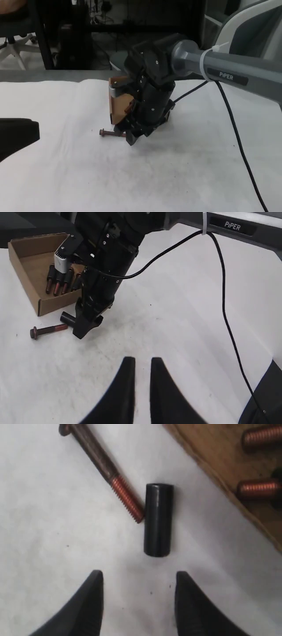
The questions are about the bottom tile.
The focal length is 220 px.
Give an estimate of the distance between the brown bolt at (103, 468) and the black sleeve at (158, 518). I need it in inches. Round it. 2 in.
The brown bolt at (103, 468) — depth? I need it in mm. 132 mm.
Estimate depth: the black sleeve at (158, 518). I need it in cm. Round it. 12 cm.
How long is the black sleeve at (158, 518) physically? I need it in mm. 42 mm.
